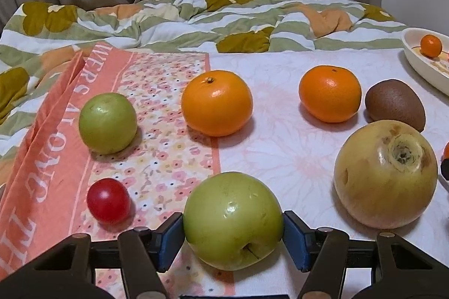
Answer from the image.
The breadth of the green apple at (232, 215) is about 49 millimetres.
The small orange at (328, 89) lies at roughly 221 millimetres from the camera.
